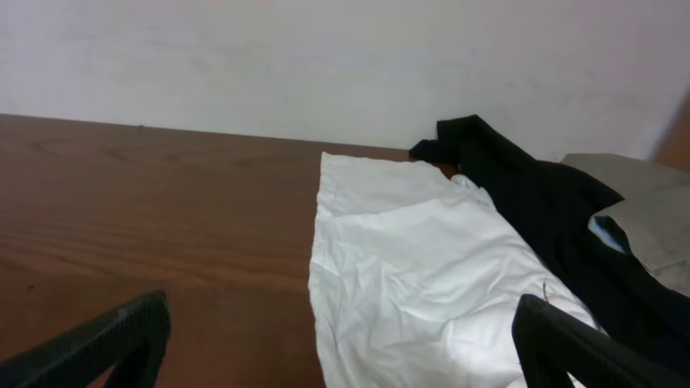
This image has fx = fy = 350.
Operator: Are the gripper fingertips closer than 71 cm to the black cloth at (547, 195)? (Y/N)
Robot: Y.
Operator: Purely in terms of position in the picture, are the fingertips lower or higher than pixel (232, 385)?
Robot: Higher.
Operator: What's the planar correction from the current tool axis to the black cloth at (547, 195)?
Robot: Right: 24.9 cm, then down: 10.9 cm.
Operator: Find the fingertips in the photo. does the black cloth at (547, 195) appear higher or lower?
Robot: Higher.
